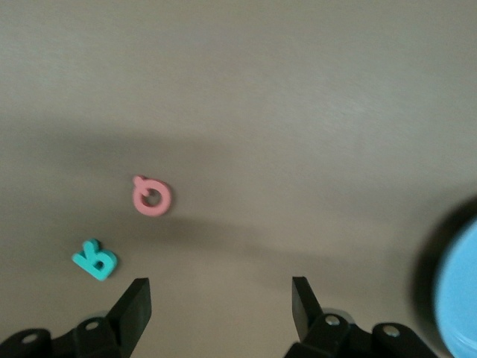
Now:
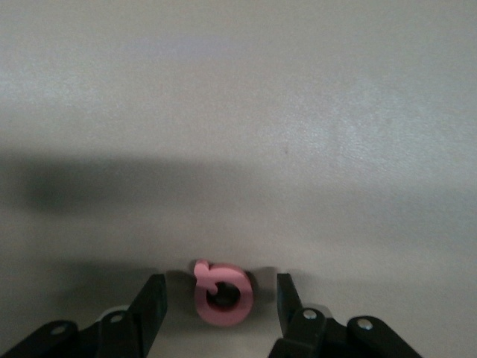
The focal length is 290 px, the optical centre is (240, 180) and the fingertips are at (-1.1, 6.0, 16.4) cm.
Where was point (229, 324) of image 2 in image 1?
[153, 214]
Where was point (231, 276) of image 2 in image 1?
[158, 186]
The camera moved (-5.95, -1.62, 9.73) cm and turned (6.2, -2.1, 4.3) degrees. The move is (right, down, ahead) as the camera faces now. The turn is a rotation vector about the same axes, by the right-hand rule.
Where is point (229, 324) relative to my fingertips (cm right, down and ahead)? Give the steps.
In image 1: (153, 214)
Lens distortion: small
Corrected for the turn = (153, 214) rotated by (-6.2, 2.1, -4.3) degrees = (167, 252)
Disparity in y = 252 - 324 = -72 px
Pixels from centre = 252 - 180 = 72 px
Depth = (focal length * move down - pixels from centre * move ahead) / disparity = (290 * (-1.62) - 72 * 9.73) / (-72) = (-469.8 - 700.56) / (-72) = -1170.36 / (-72) = 16.3 cm
Right of the camera = (x - centre x) * depth / focal length = (229 - 240) * 16.3 / 290 = -0.6 cm
Down from the camera = (y - centre y) * depth / focal length = (324 - 180) * 16.3 / 290 = 8.1 cm
Offset = (right, down, depth) - fingertips = (-0.6, 8.1, 16.3) - (-1.1, 6.0, 16.4) = (0.5, 2.1, -0.1) cm
Would the fingertips close on that exact spot? no
